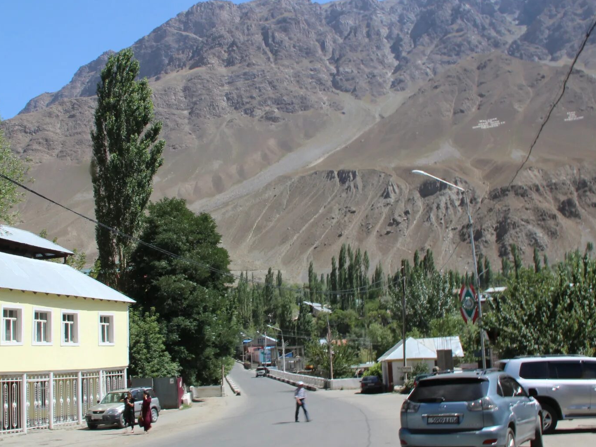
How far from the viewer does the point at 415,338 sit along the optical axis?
184 ft

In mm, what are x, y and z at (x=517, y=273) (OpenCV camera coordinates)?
(10286, 2337, 32585)

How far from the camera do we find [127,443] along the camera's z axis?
776 inches

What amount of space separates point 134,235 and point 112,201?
2190mm

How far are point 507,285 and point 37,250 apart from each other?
21487mm

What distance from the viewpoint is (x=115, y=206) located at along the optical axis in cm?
3802

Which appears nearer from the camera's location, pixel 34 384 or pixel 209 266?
pixel 34 384

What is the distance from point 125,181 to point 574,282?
76.7ft

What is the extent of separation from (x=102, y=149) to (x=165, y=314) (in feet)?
33.1

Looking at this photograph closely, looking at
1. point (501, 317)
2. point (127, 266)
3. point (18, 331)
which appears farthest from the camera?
point (127, 266)

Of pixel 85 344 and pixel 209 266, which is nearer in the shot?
pixel 85 344

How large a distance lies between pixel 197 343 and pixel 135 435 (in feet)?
61.4

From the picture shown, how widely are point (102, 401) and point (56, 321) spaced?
3635mm

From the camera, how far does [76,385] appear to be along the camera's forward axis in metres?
28.2

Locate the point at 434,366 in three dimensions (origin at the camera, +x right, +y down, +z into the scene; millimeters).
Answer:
(9322, 9811, 47535)

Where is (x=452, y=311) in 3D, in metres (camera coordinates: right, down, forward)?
(16.93, 9.62, 76.25)

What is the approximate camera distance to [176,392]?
3594 cm

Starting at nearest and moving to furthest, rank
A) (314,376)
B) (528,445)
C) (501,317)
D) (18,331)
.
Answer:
(528,445) < (18,331) < (501,317) < (314,376)

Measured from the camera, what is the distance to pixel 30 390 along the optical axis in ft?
83.3

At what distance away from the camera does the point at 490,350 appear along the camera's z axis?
35.5 metres

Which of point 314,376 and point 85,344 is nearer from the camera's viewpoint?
point 85,344

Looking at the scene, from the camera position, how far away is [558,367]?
1637 cm

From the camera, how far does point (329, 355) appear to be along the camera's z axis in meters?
58.8
